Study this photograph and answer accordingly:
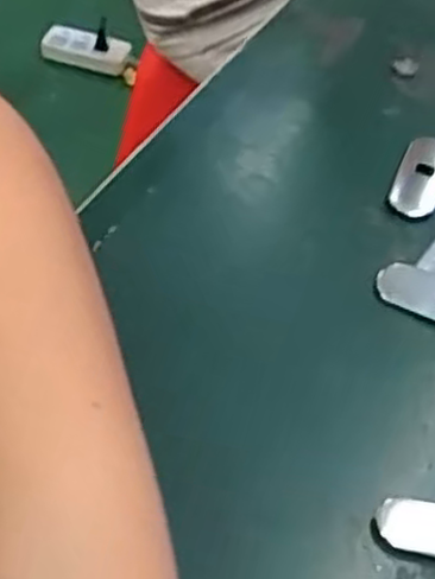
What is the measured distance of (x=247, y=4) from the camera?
2.638 feet

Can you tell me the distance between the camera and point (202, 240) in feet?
1.161

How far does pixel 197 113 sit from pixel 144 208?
0.220 feet

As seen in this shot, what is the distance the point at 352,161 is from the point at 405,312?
8.2 centimetres

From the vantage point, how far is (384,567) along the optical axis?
25.4 cm

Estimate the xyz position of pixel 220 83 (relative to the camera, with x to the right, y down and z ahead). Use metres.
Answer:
(-0.001, -0.091, 0.417)

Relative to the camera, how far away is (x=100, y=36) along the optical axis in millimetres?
1634

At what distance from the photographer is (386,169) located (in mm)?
379

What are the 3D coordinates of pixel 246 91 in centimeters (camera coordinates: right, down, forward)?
(1.1, -8.7, 41.7)

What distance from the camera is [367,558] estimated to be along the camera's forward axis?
257mm

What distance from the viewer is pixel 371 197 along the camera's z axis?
1.210 feet

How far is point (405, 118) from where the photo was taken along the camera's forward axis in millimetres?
409

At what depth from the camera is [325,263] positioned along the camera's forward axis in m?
0.345

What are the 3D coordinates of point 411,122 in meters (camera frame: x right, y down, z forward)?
(0.083, -0.069, 0.405)
